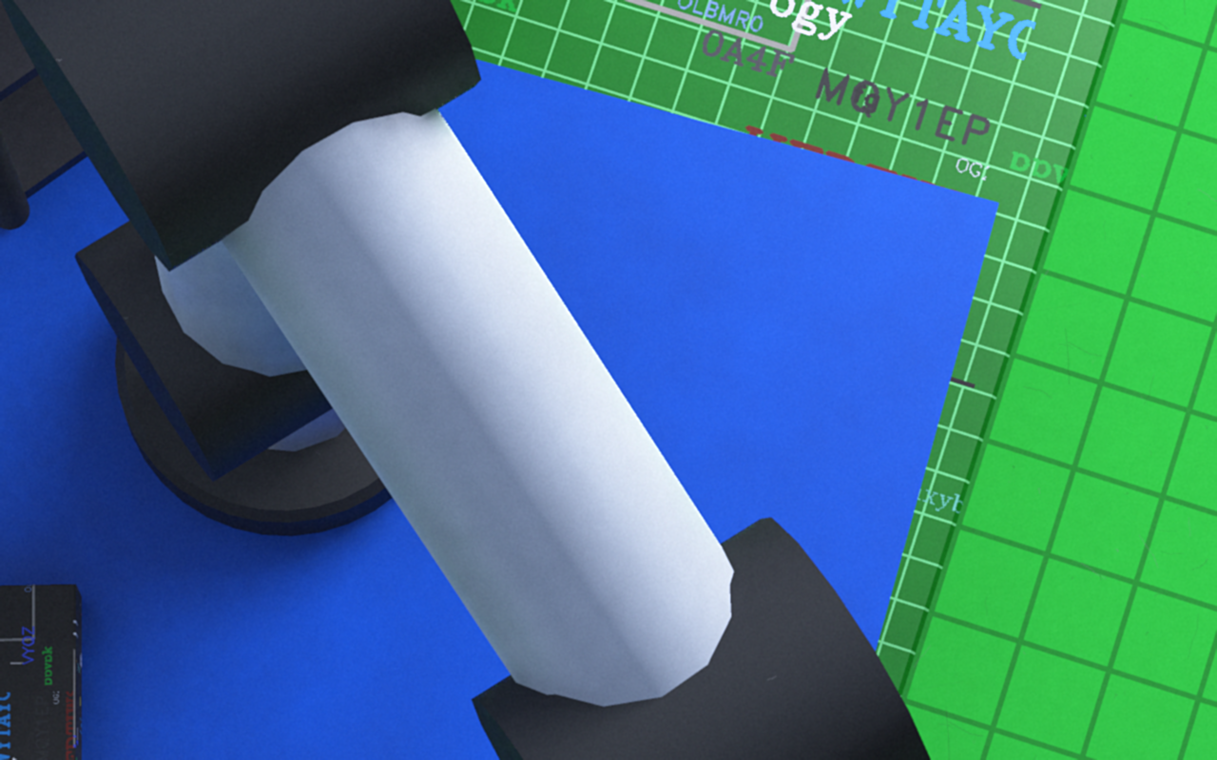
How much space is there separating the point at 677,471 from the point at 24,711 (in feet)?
0.913

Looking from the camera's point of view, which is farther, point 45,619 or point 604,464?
point 45,619

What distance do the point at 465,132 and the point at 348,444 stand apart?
5.88 inches

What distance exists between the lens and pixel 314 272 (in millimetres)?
1605

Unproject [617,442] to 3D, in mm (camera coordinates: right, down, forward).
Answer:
(3, 19, 1640)

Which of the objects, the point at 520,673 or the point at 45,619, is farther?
the point at 45,619

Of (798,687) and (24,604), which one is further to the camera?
(24,604)

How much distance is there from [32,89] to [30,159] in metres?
0.029

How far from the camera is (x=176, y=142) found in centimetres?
156.9

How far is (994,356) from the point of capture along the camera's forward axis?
2.143m

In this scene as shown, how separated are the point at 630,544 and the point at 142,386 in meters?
0.502

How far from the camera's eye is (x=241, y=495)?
2.090 metres

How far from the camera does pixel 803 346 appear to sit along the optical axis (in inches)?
84.33

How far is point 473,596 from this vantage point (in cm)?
165.3

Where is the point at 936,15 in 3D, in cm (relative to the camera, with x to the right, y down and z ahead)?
(13.5, -15.0, 217.5)

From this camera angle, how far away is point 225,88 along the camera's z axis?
1.570 meters

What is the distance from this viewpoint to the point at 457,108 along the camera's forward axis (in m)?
2.163

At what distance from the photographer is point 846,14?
7.136ft

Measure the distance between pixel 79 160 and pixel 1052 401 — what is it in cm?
90.9

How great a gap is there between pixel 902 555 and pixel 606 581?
19.73 inches

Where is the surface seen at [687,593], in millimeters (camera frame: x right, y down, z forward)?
(25, 66, 1649)
